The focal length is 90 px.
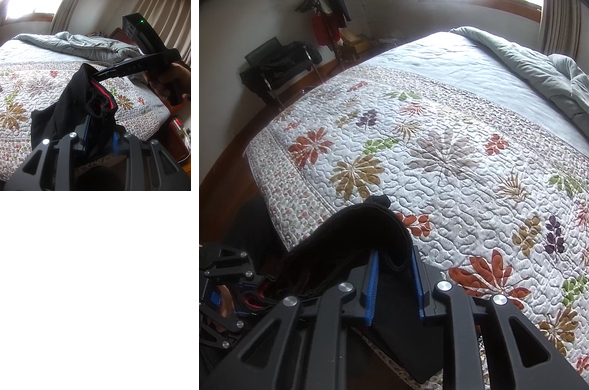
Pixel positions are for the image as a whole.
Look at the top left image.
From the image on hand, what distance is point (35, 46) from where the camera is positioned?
81.1 centimetres

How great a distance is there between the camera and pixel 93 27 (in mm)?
1754

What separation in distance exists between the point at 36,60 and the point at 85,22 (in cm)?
168.0

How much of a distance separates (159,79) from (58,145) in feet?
0.563

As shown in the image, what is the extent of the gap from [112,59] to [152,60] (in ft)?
2.647

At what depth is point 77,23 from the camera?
149.3cm

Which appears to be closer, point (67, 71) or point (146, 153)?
point (146, 153)

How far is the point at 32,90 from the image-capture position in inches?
13.87

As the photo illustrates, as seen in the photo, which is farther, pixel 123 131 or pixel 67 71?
pixel 67 71

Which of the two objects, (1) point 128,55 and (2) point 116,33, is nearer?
(1) point 128,55

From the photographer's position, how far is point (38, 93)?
356mm

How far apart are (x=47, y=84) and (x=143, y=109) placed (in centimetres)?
59.2

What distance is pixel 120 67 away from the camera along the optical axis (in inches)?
4.56

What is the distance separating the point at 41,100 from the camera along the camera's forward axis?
0.338 m

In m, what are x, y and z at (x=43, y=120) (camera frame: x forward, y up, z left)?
(0.247, -0.078, 0.165)

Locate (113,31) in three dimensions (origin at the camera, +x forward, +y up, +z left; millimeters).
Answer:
(1581, 1396, -370)

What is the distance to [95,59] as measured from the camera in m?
0.865
